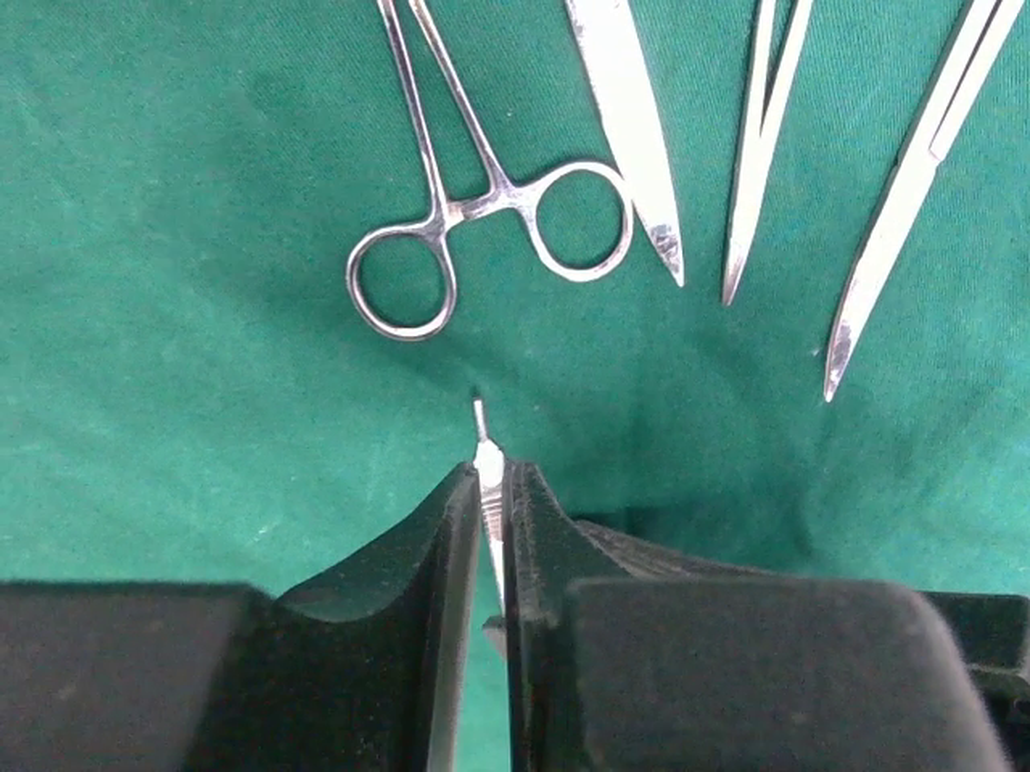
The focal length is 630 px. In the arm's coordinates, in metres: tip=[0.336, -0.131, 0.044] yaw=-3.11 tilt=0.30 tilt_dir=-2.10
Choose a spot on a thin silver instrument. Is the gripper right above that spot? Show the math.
Thin silver instrument: pixel (985, 24)
Going straight down, the gripper lands at: (478, 410)
Gap right in the image ≈ 0.110 m
Gap up in the image ≈ 0.088 m
Image right, in the arm's axes = (cos(yaw), sin(yaw)) = (cos(-3.11), sin(-3.11)) = (-1.000, -0.032)
Image up, in the arm's axes = (-sin(yaw), cos(yaw)) = (0.032, -1.000)
Move = gap right · image right + gap up · image up = 0.110 · (-1.000, -0.032) + 0.088 · (0.032, -1.000) = (-0.107, -0.092) m
Goal = tip + move = (0.336, -0.131) + (-0.107, -0.092) = (0.229, -0.223) m
Length of the move = √((-0.107)² + (-0.092)²) = 0.141 m
Lined up (within 0.02 m)? 0.141 ≥ 0.02, so no
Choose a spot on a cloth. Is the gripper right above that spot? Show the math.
Cloth: pixel (210, 425)
Going straight down, the gripper lands at: (478, 410)
Gap right in the image ≈ -0.067 m
Gap up in the image ≈ 0.004 m
Image right, in the arm's axes = (cos(yaw), sin(yaw)) = (cos(-3.11), sin(-3.11)) = (-1.000, -0.032)
Image up, in the arm's axes = (-sin(yaw), cos(yaw)) = (0.032, -1.000)
Move = gap right · image right + gap up · image up = -0.067 · (-1.000, -0.032) + 0.004 · (0.032, -1.000) = (0.067, -0.002) m
Goal = tip + move = (0.336, -0.131) + (0.067, -0.002) = (0.403, -0.133) m
Length of the move = √(0.067² + (-0.002)²) = 0.067 m
Lined up (within 0.02 m)? 0.067 ≥ 0.02, so no
